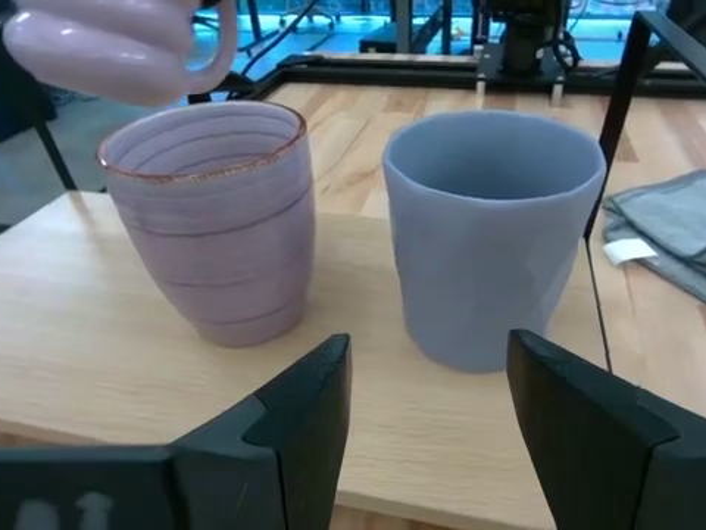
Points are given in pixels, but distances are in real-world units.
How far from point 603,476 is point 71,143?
3.386m

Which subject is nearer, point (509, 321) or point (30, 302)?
point (509, 321)

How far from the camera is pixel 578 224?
0.568ft

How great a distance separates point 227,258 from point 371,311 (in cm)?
9.7

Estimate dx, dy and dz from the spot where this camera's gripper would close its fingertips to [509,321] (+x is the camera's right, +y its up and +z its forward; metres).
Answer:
(0.050, -0.004, 0.092)

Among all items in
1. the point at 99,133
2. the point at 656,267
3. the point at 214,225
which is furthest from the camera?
the point at 99,133

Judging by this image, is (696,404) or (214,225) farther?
(696,404)

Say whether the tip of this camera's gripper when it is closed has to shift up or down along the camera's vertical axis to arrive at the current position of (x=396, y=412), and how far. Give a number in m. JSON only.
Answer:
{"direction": "down", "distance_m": 0.048}

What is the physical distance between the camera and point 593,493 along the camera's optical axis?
0.224ft

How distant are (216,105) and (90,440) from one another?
168mm

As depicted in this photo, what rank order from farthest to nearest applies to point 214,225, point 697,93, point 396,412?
1. point 697,93
2. point 396,412
3. point 214,225

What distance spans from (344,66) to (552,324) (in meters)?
0.672

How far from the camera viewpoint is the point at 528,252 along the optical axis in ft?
0.568

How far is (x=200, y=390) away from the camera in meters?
0.236

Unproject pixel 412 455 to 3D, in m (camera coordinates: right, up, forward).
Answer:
(0.025, -0.081, 0.199)

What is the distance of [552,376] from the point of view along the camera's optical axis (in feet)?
0.264

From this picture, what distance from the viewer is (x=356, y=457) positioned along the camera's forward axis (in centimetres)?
20.1

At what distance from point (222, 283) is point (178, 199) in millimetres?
45

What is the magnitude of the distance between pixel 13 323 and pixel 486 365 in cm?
26.7

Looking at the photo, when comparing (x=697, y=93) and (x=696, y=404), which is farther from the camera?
(x=697, y=93)

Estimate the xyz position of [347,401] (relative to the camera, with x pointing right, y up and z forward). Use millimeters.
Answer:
(-1, -28, 98)

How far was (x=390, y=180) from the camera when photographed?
0.187 meters

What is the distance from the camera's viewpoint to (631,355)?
0.930 feet

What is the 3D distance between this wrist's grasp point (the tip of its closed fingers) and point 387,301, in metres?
0.168

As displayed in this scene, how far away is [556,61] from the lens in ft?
2.322

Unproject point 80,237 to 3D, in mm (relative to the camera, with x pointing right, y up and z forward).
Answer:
(-196, 20, 354)

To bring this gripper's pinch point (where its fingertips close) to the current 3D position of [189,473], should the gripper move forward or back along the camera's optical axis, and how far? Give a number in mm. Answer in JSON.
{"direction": "back", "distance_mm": 71}
